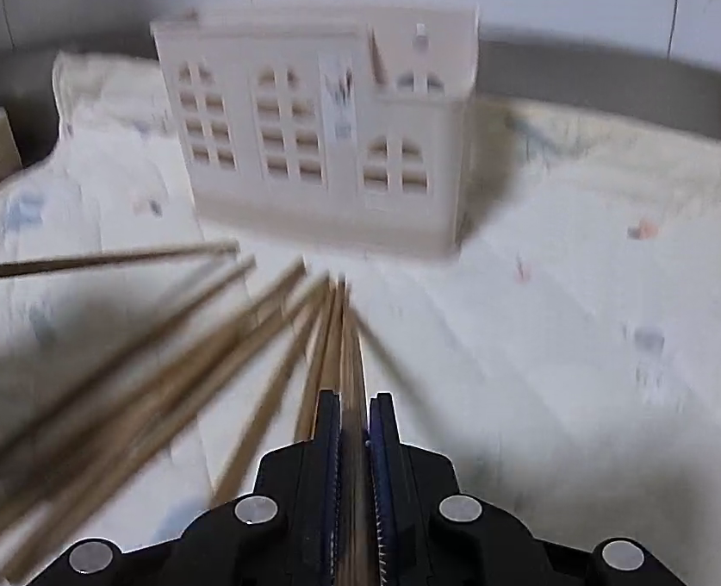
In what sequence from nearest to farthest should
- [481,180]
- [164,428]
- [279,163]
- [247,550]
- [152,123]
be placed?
1. [247,550]
2. [164,428]
3. [279,163]
4. [481,180]
5. [152,123]

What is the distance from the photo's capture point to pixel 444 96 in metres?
0.252

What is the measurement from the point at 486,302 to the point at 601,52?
0.196 metres

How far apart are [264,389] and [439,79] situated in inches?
8.01

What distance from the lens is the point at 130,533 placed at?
0.194 metres

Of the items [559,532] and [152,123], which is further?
[152,123]

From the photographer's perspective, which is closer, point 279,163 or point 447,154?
point 447,154

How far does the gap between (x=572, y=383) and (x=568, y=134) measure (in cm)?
19.1

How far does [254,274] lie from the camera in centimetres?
32.1

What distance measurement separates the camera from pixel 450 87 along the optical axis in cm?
29.8

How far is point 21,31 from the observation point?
455 millimetres

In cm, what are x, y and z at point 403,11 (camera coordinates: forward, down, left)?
(28.0, -16.5, -2.6)

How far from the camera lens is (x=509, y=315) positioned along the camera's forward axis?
0.934 ft

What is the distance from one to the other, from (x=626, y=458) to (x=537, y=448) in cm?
4.3

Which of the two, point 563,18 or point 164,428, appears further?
point 563,18

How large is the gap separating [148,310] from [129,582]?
10.06 inches

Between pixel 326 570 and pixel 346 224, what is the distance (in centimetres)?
26.6

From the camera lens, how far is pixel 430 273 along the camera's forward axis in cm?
31.4

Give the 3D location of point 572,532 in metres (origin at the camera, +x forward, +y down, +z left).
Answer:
(0.188, 0.097, -0.086)

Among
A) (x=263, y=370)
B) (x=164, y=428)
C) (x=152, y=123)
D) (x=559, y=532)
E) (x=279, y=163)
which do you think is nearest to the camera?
(x=559, y=532)

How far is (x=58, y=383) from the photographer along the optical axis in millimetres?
256

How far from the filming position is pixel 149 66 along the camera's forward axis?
0.395 meters

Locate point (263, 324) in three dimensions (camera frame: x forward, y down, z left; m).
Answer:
(0.284, 0.017, 0.053)
